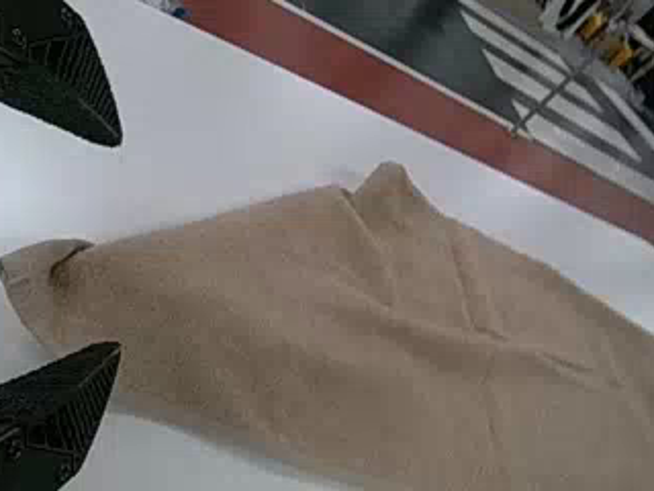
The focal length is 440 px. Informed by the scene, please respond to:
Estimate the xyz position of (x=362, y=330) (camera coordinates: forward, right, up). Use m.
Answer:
(0.365, 0.028, -0.069)

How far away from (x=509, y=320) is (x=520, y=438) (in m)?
0.127

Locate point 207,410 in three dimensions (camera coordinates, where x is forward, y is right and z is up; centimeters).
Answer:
(26.9, -7.5, -10.2)

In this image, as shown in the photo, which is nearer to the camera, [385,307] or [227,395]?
[227,395]

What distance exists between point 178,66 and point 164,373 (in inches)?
13.09

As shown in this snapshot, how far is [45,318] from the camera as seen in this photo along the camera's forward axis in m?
0.242

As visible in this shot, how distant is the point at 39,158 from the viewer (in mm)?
307

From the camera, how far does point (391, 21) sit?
3.572m

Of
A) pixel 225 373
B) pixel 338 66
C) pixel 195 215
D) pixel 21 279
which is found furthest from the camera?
pixel 338 66

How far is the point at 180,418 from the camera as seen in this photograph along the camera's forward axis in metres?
0.260

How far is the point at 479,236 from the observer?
21.32 inches

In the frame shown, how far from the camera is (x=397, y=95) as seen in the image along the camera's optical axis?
9.129ft

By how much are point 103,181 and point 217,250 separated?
10.2 cm

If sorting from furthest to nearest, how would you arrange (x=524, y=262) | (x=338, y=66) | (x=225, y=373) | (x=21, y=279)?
(x=338, y=66) → (x=524, y=262) → (x=225, y=373) → (x=21, y=279)

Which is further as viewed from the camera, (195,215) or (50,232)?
(195,215)

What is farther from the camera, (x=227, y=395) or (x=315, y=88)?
(x=315, y=88)

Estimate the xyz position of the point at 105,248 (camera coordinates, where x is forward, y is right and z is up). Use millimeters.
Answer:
(283, -148, -2)

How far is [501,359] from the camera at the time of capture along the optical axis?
1.379ft

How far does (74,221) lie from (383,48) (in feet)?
10.422

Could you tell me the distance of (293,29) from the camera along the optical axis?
103.74 inches

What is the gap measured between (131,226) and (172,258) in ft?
0.137

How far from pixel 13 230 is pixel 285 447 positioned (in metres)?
0.224

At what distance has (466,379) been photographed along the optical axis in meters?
0.391
